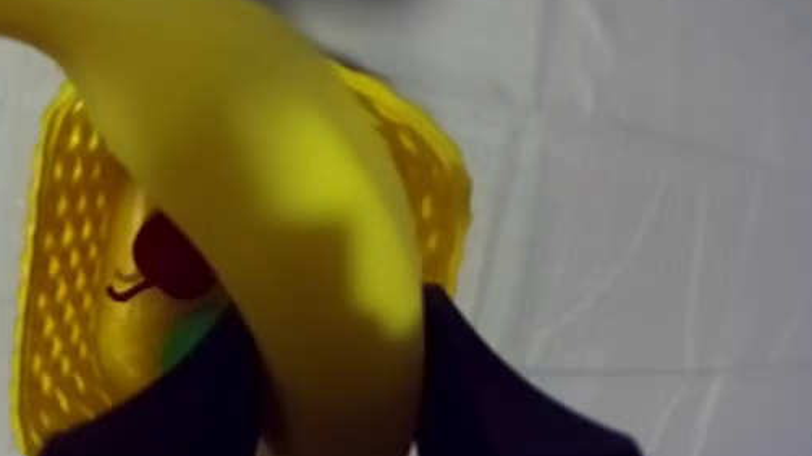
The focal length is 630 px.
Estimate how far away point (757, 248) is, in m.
0.432
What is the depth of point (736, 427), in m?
0.449
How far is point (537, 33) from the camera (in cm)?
37.0
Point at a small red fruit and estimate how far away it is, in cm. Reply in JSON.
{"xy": [175, 262], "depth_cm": 29.4}
